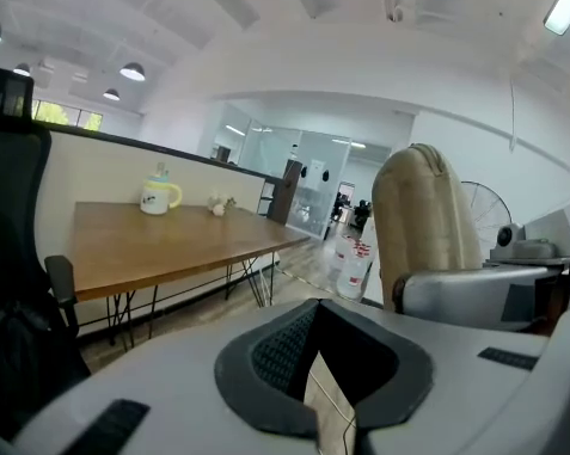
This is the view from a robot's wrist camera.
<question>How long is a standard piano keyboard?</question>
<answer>A full 88-key piano keyboard is about 1.2 metres long.</answer>
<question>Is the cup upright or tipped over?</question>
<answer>Upright.</answer>
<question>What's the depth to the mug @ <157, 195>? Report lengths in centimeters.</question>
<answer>70.4</answer>
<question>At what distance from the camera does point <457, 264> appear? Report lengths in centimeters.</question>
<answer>7.3</answer>
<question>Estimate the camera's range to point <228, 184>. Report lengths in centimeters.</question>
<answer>125.0</answer>
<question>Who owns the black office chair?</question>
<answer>Can't tell from the photo.</answer>
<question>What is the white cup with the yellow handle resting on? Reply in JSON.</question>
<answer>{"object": "white cup with yellow handle", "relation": "on", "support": "wooden table"}</answer>
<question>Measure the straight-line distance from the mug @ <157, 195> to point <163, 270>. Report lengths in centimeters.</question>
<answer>45.3</answer>
